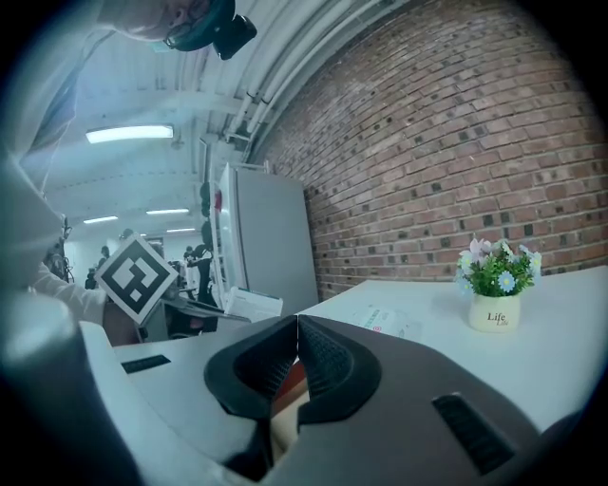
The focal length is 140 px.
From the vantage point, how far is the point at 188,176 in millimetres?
2353

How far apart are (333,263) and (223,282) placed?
896 mm

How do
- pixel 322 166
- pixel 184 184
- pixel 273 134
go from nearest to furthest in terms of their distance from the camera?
1. pixel 322 166
2. pixel 273 134
3. pixel 184 184

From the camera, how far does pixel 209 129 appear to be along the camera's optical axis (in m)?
1.513

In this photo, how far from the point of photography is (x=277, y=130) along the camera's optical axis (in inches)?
52.88

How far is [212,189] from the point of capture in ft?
3.554

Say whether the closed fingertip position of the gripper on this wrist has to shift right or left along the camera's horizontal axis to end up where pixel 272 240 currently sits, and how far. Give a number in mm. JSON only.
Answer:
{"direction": "left", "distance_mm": 176}

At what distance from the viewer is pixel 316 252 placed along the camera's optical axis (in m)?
1.076

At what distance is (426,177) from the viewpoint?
476 mm

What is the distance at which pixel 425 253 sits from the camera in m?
0.521

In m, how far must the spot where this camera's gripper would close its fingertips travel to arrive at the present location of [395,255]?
0.699

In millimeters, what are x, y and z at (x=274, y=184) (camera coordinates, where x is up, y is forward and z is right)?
(385, 883, -188)

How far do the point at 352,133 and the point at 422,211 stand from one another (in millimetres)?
601

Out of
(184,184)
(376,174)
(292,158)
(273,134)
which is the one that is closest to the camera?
(376,174)

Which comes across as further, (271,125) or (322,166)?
(271,125)

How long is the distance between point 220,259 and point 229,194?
620 millimetres

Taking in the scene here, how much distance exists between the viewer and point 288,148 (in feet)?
4.015

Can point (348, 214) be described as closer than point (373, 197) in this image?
No

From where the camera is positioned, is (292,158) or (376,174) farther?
(292,158)

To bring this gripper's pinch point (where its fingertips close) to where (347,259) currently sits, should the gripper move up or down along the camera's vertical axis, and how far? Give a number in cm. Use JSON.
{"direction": "down", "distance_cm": 4.7}

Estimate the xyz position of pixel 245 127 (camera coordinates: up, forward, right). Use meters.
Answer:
(1.412, 1.391, -0.697)

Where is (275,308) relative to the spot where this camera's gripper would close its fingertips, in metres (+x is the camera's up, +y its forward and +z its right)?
(-0.053, 0.111, -0.038)

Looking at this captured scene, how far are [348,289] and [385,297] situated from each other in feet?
1.299

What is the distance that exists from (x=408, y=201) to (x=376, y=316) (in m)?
0.552

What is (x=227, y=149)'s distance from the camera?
5.395ft

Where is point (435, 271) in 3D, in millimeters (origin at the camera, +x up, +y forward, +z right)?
(-123, 485, 575)

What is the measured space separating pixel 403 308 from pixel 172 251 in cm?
578.9
